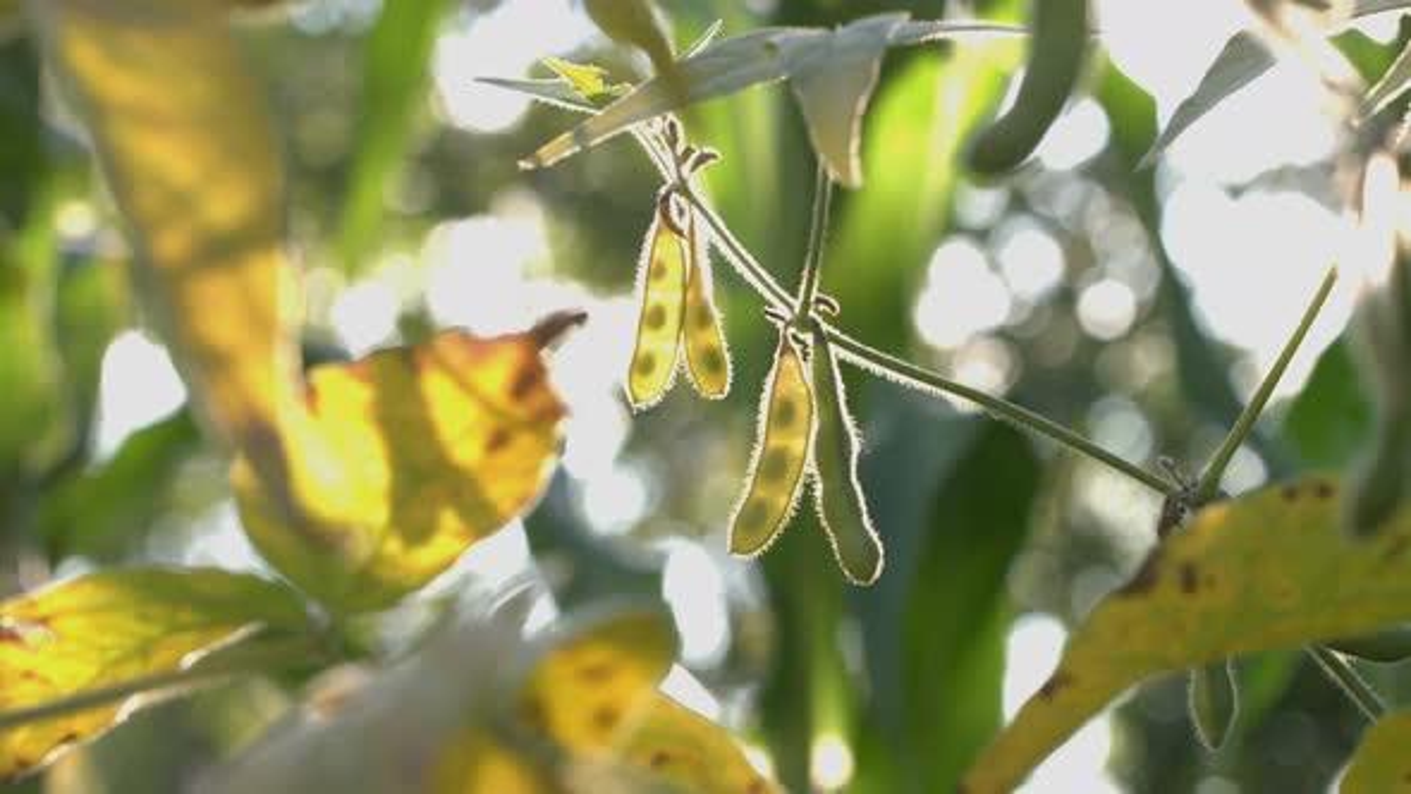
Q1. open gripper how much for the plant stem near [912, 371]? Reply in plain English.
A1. The real width of the plant stem near [912, 371] is roughly 0.004 m.

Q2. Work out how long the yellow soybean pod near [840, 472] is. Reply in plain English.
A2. The estimate for the length of the yellow soybean pod near [840, 472] is 0.049 m.

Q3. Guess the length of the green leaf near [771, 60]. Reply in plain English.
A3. The maximum extent of the green leaf near [771, 60] is roughly 0.077 m.

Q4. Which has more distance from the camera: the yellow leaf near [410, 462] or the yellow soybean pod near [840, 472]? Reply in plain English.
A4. Seen from the camera, of the yellow soybean pod near [840, 472] and the yellow leaf near [410, 462] the further one is the yellow soybean pod.

